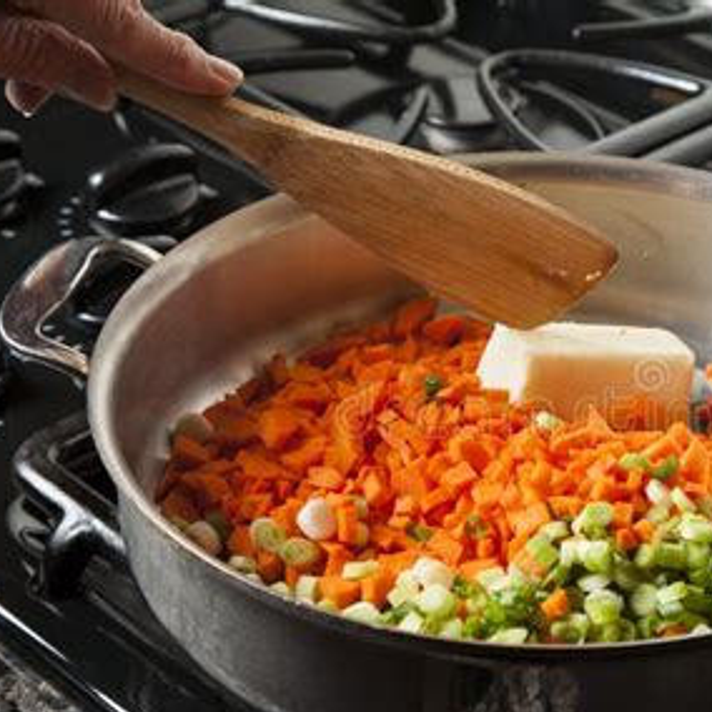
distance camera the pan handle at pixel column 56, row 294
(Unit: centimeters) 82.0 cm
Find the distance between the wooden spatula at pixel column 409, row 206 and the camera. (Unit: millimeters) 837 mm
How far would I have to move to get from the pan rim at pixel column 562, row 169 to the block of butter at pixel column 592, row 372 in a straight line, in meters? 0.076 m
